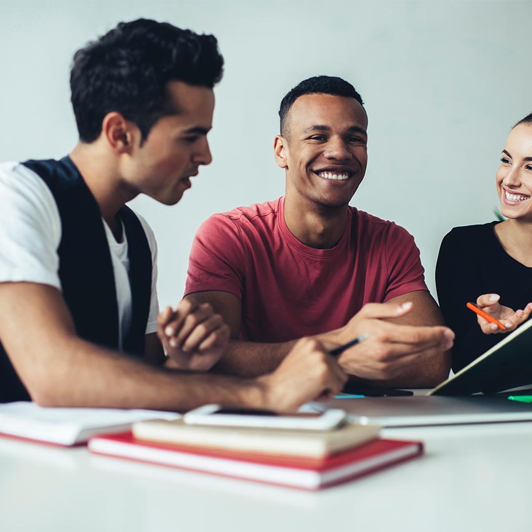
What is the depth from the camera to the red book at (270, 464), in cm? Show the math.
Opposite edges: (87, 447), (420, 456)
Actual size across the line of sight: about 34.5 cm
Size in the image = sqrt((420 - 87)^2 + (456 - 447)^2) = 333 px
Focal length: about 670 px
Depth = focal length * actual size / size in the image = 670 * 34.5 / 333 = 69.4 cm
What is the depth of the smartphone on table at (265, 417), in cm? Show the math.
Opposite edges: (183, 415), (346, 420)
Actual size across the line of sight: about 18.0 cm
Size in the image = sqrt((346 - 183)^2 + (420 - 415)^2) = 163 px
Depth = focal length * actual size / size in the image = 670 * 18.0 / 163 = 74.0 cm
